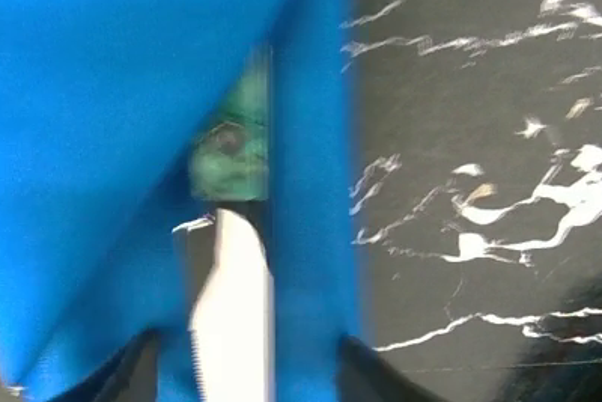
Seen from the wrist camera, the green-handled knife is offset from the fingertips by 0.3cm to the left.
